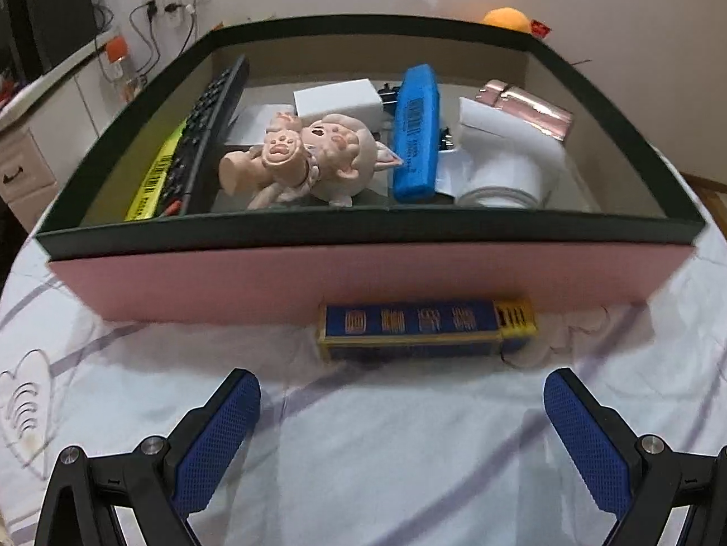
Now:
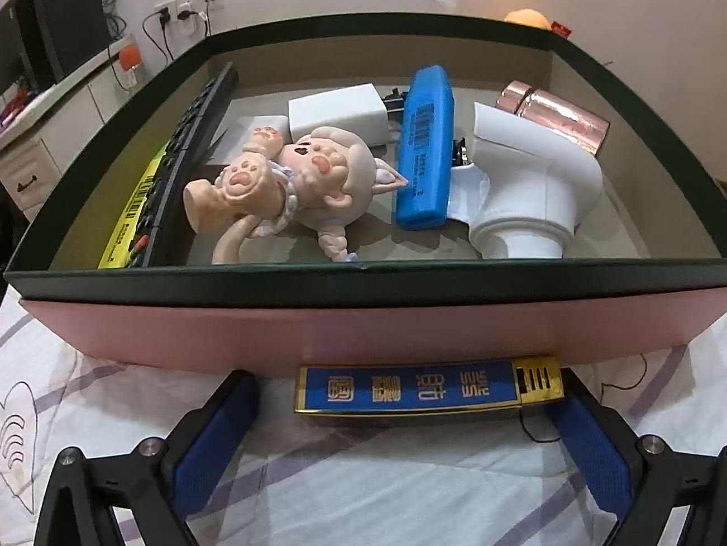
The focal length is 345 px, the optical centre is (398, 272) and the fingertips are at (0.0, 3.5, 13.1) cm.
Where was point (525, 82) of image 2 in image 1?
[502, 80]
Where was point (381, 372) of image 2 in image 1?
[388, 308]
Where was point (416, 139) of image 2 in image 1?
[409, 127]
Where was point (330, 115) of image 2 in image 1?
[334, 105]
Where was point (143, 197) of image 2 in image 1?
[162, 173]
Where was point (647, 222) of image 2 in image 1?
[607, 200]
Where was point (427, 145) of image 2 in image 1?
[418, 132]
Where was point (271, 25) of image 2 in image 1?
[275, 22]
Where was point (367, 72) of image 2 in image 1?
[362, 68]
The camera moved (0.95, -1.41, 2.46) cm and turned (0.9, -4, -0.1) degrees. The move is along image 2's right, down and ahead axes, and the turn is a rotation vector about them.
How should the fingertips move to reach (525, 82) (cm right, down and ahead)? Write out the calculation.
Match in image 1: (502, 80)
Lens distortion: too large to triangulate
Depth: about 22.9 cm
Right of the camera: about 10.0 cm
Down from the camera: about -15.0 cm
From the fingertips = (right, down, depth) - fingertips = (10.0, -15.0, 22.9) - (0.0, 3.5, 13.1) = (10.0, -18.5, 9.8) cm
Would the fingertips close on that exact spot? no
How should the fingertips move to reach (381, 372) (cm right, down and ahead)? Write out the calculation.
Match in image 1: (388, 308)
Lens distortion: small
Without the rotation = (388, 308) rotated by (-0.9, 4, 0.1) degrees = (412, 314)
Shift in y = 314 - 372 = -58 px
Pixels from centre = 314 - 272 = 42 px
Depth = (focal length * move down - pixels from centre * move ahead) / shift = (345 * (-1.41) - 42 * 2.46) / (-58) = (-486.45 - 103.32) / (-58) = -589.77 / (-58) = 10.2 cm
Right of the camera = (x - centre x) * depth / focal length = (381 - 398) * 10.2 / 345 = -0.5 cm
Down from the camera = (y - centre y) * depth / focal length = (372 - 272) * 10.2 / 345 = 3.0 cm
From the fingertips = (right, down, depth) - fingertips = (-0.5, 3.0, 10.2) - (0.0, 3.5, 13.1) = (-0.5, -0.5, -2.9) cm
Would the fingertips close on that exact spot? maybe
